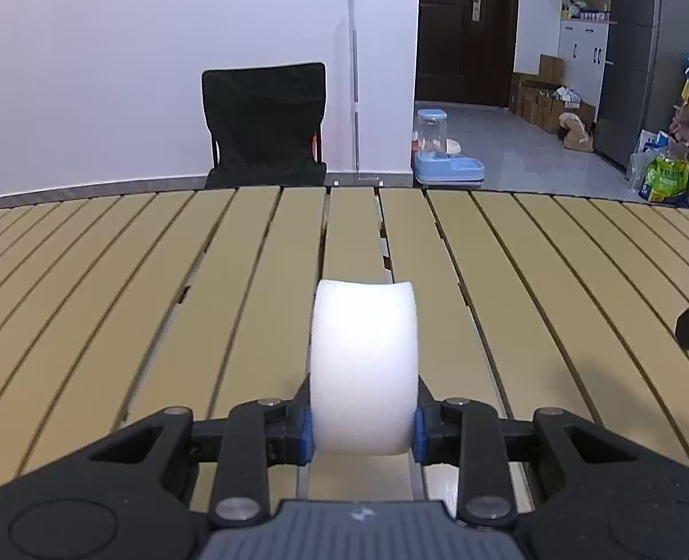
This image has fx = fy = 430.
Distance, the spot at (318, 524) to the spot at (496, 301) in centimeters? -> 30.7cm.
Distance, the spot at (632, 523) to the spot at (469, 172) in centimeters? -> 185.0cm.
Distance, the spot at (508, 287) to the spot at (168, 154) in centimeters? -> 169.5cm.
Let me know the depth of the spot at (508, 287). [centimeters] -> 35.2cm.
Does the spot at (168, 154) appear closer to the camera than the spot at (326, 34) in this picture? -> No.
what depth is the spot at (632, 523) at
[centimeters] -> 4.6cm.
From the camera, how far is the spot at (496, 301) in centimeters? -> 33.5cm.
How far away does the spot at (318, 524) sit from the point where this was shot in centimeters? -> 5.6cm.
